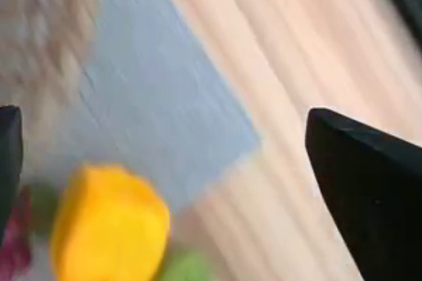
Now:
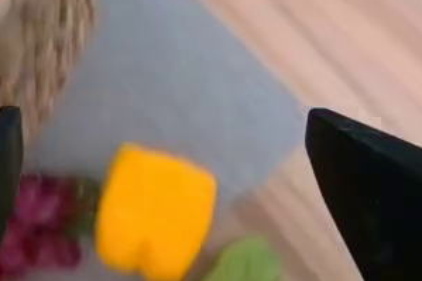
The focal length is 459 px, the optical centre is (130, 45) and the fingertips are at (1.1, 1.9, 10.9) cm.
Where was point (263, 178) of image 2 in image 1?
[203, 192]
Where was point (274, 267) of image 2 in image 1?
out of view
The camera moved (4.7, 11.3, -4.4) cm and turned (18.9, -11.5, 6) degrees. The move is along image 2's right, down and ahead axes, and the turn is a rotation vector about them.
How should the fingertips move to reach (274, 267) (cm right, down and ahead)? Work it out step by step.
Same point in image 1: out of view, so can't triangulate
Estimated depth ≈ 27.8 cm
Right of the camera ≈ 8.8 cm
Down from the camera ≈ 13.6 cm
From the fingertips = (right, down, depth) - fingertips = (8.8, 13.6, 27.8) - (1.1, 1.9, 10.9) = (7.7, 11.7, 16.9) cm
Would closing now pinch that exact spot? no
